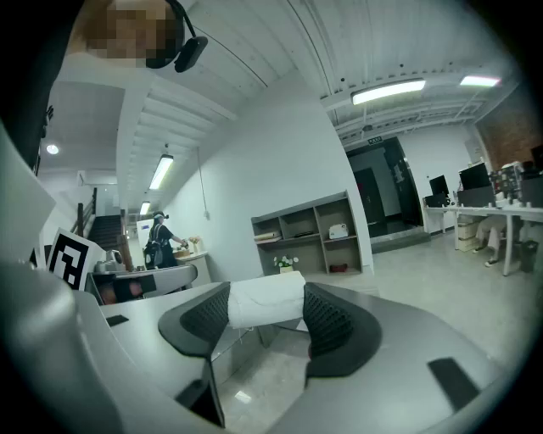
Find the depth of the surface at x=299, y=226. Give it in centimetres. 107.5 cm
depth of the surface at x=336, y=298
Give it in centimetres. 7.1 cm
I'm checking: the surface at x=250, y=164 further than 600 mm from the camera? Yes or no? Yes
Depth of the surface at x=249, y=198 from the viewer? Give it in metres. 1.335 m
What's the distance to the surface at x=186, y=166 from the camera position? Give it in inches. 82.4 in
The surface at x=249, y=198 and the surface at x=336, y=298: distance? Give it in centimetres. 132.0 cm
